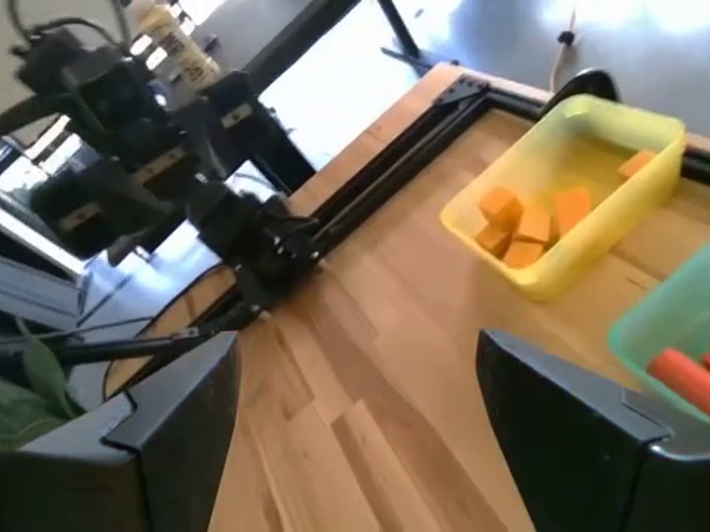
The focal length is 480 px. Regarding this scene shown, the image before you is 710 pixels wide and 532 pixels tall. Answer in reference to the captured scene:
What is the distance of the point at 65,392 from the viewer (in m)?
0.517

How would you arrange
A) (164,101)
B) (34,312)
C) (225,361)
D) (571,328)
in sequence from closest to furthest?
(225,361) < (164,101) < (571,328) < (34,312)

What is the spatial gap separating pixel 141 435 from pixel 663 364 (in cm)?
38.1

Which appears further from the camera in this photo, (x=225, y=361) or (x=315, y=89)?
(x=315, y=89)

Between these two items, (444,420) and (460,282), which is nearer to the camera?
(444,420)

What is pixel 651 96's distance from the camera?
5.506 ft

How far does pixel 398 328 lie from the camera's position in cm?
53.0

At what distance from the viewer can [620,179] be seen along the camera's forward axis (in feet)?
1.615

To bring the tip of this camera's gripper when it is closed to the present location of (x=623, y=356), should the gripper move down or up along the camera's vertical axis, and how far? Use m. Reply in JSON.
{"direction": "down", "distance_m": 0.043}

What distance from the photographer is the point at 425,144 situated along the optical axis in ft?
2.200

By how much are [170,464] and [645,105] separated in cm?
196.4

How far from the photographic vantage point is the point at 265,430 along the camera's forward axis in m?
0.541

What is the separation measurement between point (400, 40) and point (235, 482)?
2739 mm

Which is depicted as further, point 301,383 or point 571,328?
point 301,383

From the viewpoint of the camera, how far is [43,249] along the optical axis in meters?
3.220

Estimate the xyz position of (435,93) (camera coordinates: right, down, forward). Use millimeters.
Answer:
(122, -263, 745)

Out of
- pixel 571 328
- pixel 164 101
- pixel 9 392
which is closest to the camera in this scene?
pixel 164 101

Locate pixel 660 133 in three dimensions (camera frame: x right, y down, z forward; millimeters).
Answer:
(264, -115, 436)

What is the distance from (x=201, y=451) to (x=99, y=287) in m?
3.516

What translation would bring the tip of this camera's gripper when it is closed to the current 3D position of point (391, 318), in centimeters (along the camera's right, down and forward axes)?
(3.7, 4.0, 43.4)

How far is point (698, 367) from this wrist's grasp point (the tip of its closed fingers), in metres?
0.331

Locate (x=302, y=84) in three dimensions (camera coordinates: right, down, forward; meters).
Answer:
(-0.349, -1.190, 3.140)

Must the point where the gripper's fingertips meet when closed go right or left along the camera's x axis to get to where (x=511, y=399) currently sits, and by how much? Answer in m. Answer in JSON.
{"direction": "right", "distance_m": 0.027}

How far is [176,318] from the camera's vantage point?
0.767 meters

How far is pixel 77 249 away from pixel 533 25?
2.444 m

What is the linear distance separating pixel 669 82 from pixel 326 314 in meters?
1.666

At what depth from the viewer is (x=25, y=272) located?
122.02 inches
